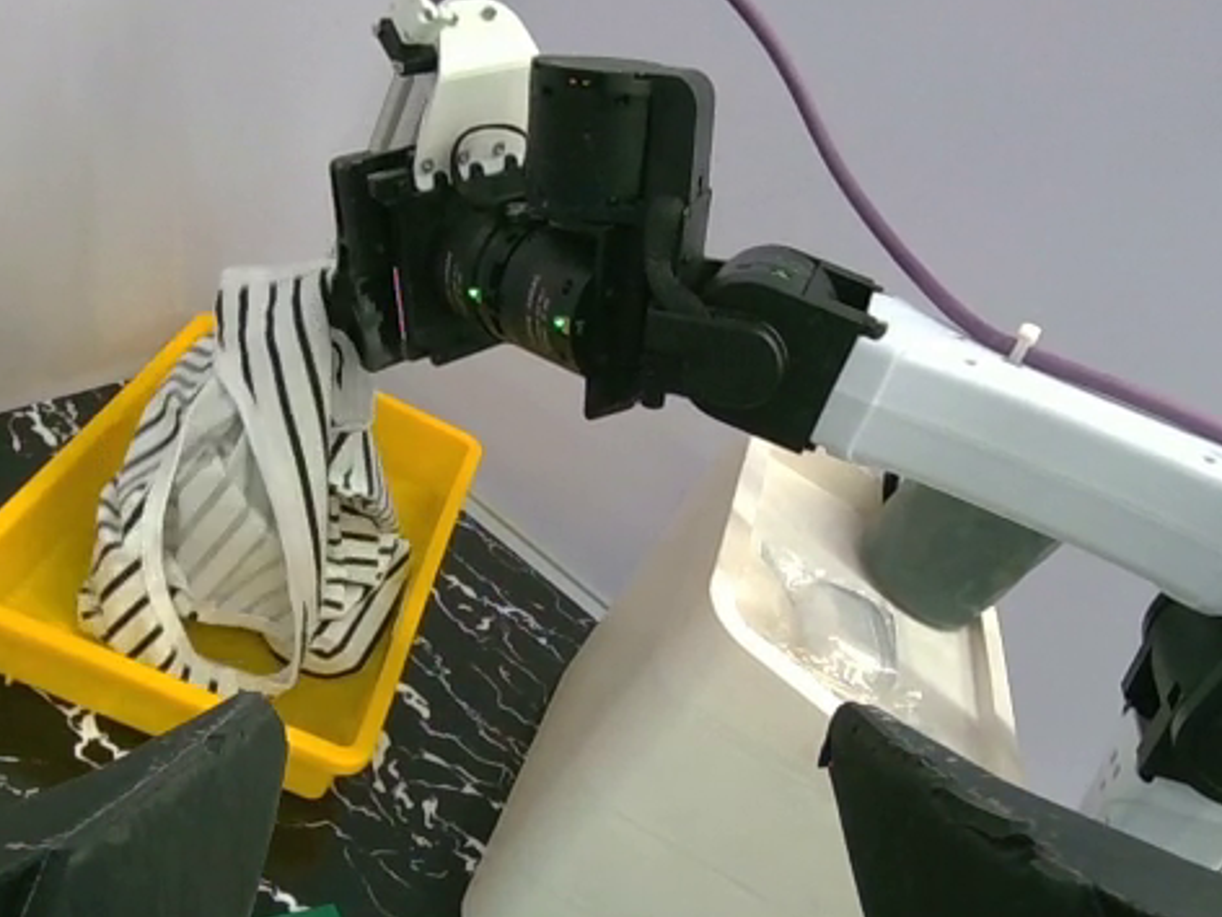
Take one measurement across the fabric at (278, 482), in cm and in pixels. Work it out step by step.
True span ≈ 18.9 cm
Endpoints: (138, 425), (397, 532)
Apparent span = √((397 − 138)² + (532 − 425)²) = 280 px
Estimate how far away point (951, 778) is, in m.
0.113
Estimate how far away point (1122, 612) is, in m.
0.764
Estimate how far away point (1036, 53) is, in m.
0.657
